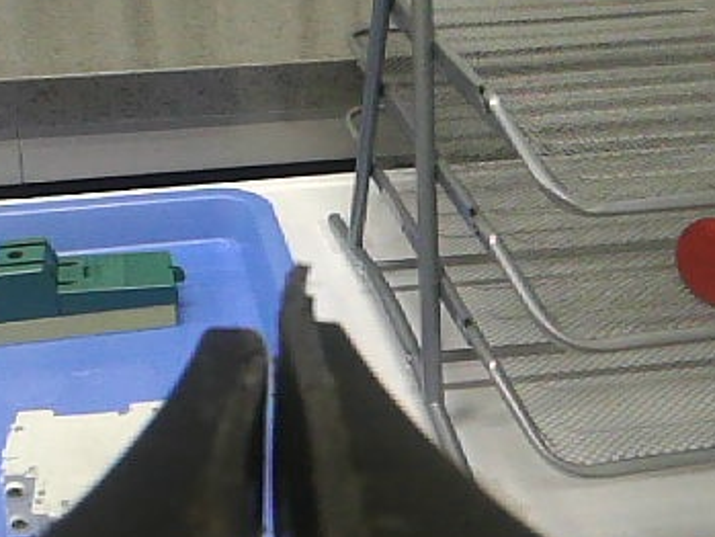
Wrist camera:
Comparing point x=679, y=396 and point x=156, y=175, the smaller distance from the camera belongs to point x=679, y=396.
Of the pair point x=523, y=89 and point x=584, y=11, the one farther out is point x=584, y=11.
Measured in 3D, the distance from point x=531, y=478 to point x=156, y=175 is 38.0 centimeters.
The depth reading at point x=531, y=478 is 49.9 centimeters.
